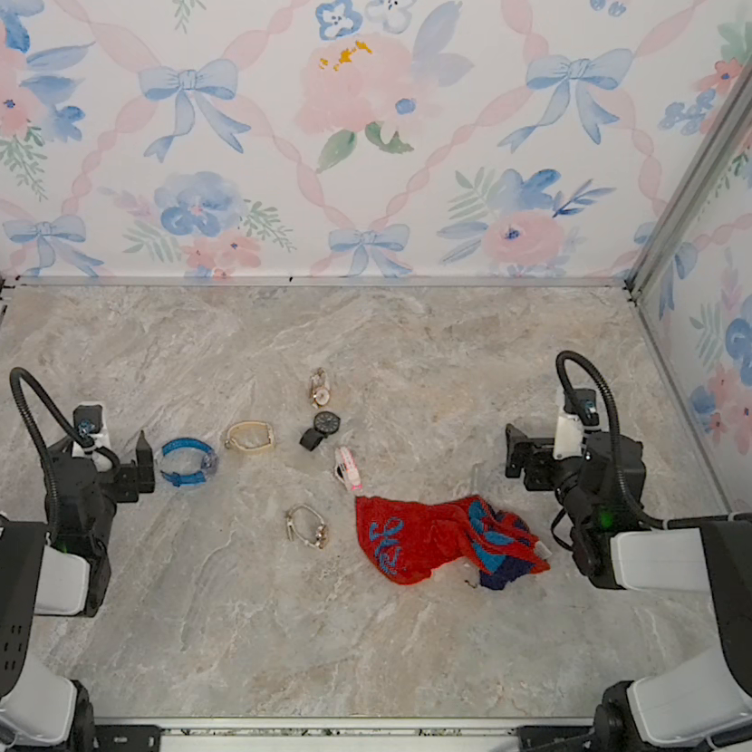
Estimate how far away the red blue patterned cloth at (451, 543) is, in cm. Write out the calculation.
Opposite edges: (360, 543), (542, 543)
True size ≈ 23.3 cm
Size in pixels = 542 − 360 = 182 px
Focal length ≈ 680 px
Depth = focal length × true size ÷ size in pixels = 680 × 23.3 ÷ 182 = 87.1 cm
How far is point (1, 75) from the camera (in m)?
0.972
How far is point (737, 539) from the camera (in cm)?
50.7
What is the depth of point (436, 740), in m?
0.787
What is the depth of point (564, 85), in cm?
98.8
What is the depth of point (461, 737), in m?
0.789
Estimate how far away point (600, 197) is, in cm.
113.5
